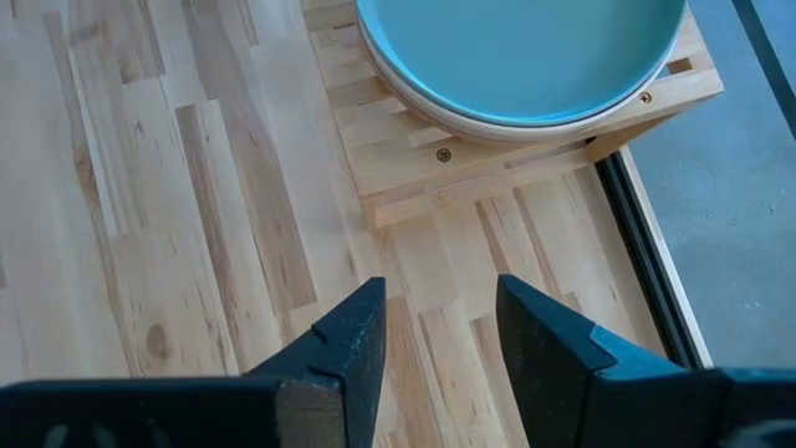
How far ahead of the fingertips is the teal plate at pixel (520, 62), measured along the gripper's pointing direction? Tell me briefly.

About 15.6 cm.

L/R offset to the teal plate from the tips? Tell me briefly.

5.6 cm right, approximately.

